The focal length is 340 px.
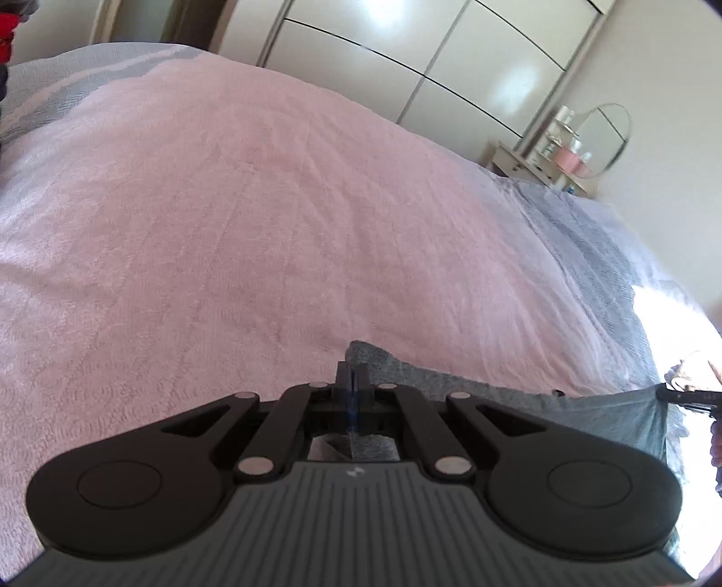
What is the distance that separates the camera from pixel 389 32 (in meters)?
1.39

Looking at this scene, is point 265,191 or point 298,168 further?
point 298,168

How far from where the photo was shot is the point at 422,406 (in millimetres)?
89

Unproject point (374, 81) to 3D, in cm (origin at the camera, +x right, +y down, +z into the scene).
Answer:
(11.4, -113.8, 158.3)

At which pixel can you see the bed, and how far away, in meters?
(271, 203), 0.368 meters

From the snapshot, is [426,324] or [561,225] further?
[561,225]

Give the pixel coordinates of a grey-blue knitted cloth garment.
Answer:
(519,398)

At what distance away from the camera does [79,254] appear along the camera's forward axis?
8.13 inches

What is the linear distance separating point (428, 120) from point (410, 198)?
150.7 centimetres

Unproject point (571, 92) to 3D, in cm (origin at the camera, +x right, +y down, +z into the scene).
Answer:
(135.4, -123.2, 150.8)

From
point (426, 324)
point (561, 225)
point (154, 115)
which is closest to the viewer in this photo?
point (426, 324)

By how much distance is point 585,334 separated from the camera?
53.2cm

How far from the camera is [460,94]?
1.66 meters

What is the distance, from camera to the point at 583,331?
536 millimetres

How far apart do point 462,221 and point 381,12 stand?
1.50 m

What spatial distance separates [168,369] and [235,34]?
1.82 metres

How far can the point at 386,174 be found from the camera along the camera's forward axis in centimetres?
57.8

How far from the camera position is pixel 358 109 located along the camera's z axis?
0.86 meters

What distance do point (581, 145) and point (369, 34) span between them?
1312 millimetres
